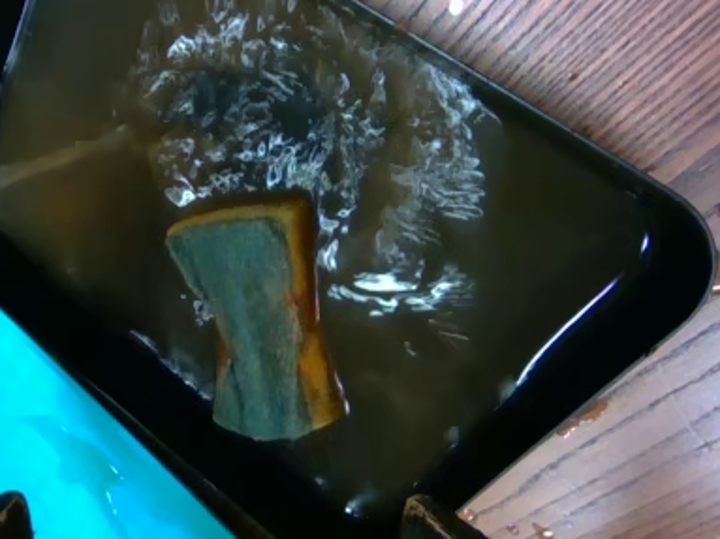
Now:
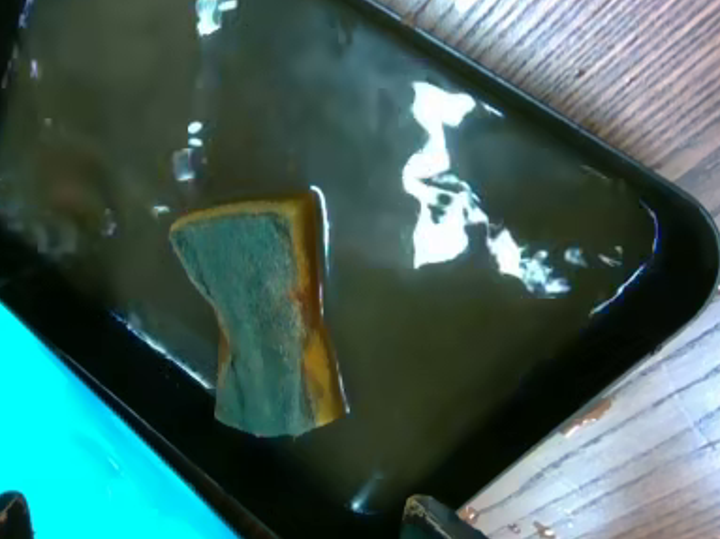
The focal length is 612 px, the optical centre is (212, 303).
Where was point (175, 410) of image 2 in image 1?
[174, 414]
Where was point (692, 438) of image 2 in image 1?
[689, 439]
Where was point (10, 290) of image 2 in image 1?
[7, 296]
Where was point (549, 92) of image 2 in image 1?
[542, 96]
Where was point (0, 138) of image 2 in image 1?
out of view
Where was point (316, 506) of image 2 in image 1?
[314, 509]
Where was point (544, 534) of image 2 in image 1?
[543, 535]
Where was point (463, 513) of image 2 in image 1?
[462, 514]
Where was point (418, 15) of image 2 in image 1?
[411, 20]
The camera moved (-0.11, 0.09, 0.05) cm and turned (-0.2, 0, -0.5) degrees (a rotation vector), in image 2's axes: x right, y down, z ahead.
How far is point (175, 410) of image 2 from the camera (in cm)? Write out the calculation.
In image 1: (174, 414)
Lens distortion: small
With the camera's turn undone = (174, 414) rotated by (0.2, 0, 0.5) degrees = (173, 411)
Shift in x = 173 − 175 = -2 px, too small to triangulate
Depth ≈ 29.3 cm
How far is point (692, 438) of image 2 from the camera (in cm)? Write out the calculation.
In image 1: (689, 439)
Lens distortion: small
With the camera's turn undone = (689, 439) rotated by (0.2, 0, 0.5) degrees = (687, 441)
Shift in x = 687 − 692 = -5 px, too small to triangulate
Depth ≈ 20.5 cm
